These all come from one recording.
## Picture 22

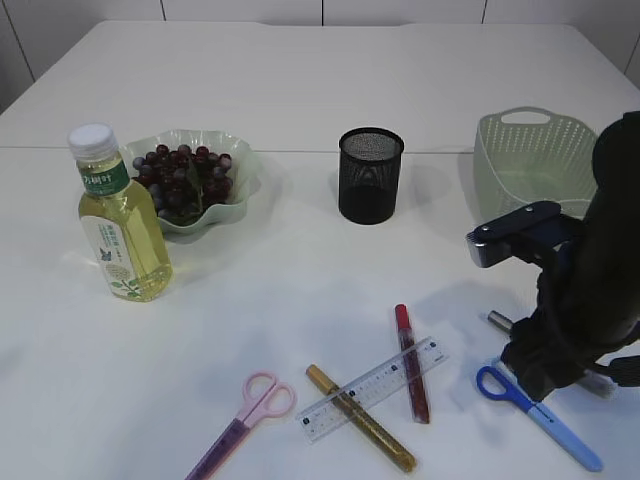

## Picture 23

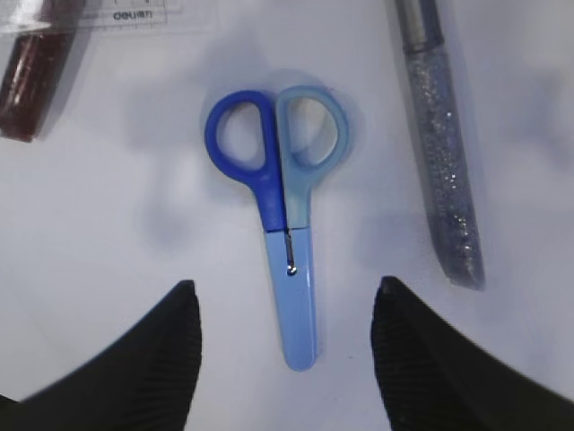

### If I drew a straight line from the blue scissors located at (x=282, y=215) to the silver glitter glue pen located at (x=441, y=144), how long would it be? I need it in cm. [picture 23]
~6.5 cm.

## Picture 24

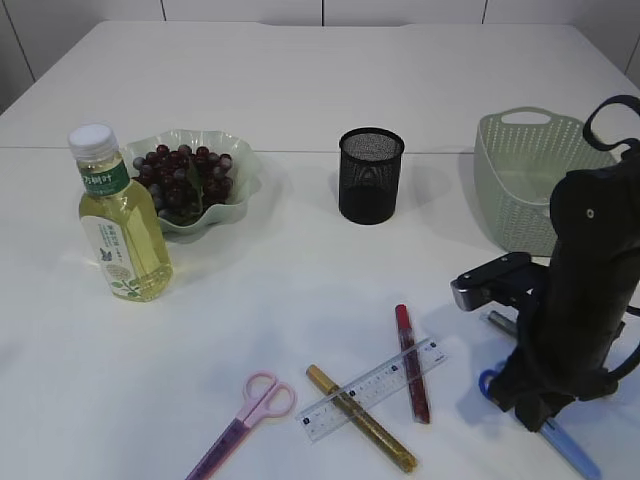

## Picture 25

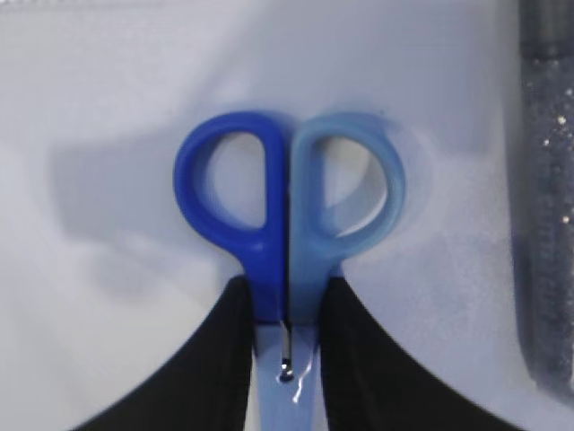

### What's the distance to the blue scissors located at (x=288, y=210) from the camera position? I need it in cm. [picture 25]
~10.4 cm.

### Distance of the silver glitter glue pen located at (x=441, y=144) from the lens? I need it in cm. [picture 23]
~16.1 cm.

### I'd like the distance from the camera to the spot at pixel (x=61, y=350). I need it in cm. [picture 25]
~13.3 cm.

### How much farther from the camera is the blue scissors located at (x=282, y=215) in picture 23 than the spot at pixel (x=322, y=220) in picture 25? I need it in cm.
6.5 cm.

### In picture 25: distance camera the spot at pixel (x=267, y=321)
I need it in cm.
~11.3 cm.

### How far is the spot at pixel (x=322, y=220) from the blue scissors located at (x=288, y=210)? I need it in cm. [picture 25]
~0.9 cm.

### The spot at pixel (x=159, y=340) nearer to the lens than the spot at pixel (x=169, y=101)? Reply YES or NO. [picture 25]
NO.

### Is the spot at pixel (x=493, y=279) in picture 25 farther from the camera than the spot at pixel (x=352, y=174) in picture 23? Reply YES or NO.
NO.

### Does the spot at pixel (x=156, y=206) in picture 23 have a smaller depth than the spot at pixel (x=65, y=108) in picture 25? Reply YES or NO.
NO.

